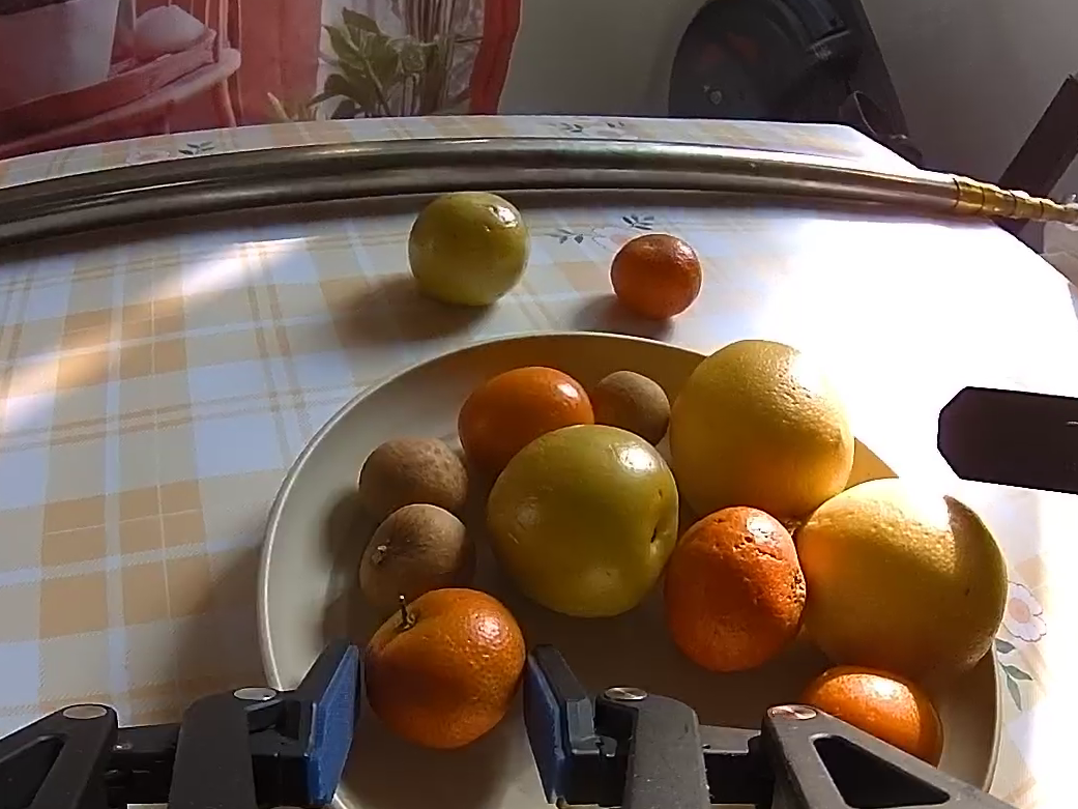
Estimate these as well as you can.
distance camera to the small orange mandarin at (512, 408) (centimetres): 20.9
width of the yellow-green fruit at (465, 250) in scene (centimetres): 4.6
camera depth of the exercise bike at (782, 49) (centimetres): 106.2
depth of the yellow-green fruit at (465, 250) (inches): 11.0
